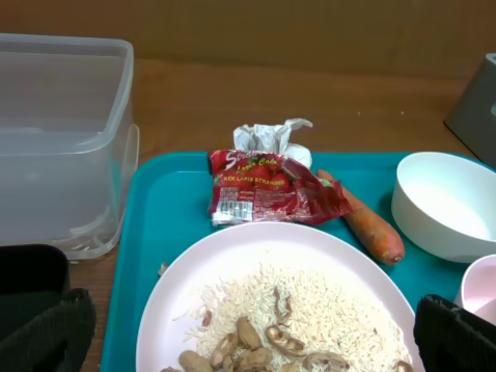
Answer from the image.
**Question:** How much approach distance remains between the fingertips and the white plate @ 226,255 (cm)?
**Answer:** approximately 14.3 cm

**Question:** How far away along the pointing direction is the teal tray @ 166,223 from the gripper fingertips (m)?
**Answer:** approximately 0.184 m

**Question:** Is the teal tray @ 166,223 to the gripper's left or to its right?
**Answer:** left

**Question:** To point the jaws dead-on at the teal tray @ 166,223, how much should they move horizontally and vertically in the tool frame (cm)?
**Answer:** left: 8.0 cm, then down: 8.8 cm

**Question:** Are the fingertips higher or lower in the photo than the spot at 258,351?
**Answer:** higher

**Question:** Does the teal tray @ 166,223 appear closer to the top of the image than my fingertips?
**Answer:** yes

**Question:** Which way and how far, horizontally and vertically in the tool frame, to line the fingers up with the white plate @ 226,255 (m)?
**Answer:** left: 0.023 m, then down: 0.091 m

